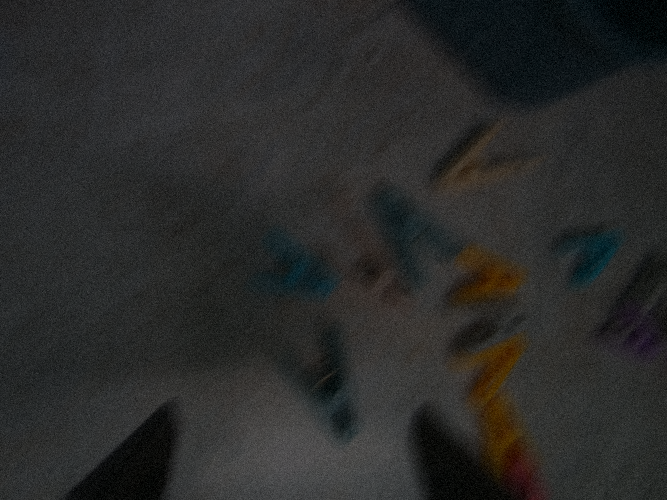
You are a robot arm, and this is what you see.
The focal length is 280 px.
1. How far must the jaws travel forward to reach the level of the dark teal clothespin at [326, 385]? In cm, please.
4.6
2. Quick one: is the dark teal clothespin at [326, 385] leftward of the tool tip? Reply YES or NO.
NO.
